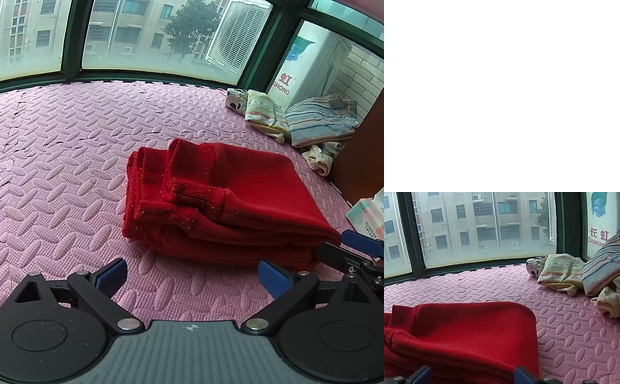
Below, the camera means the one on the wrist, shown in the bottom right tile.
- Say which is more distant from the camera: the surface at (x=591, y=204) or the surface at (x=472, y=309).
= surface at (x=591, y=204)
- Compare the depth of the surface at (x=521, y=234) and the surface at (x=488, y=356); which is closer to the camera?
= surface at (x=488, y=356)
- What's the z-distance of the surface at (x=465, y=266) from the camera in millimeters? Leave out the unit.
= 741
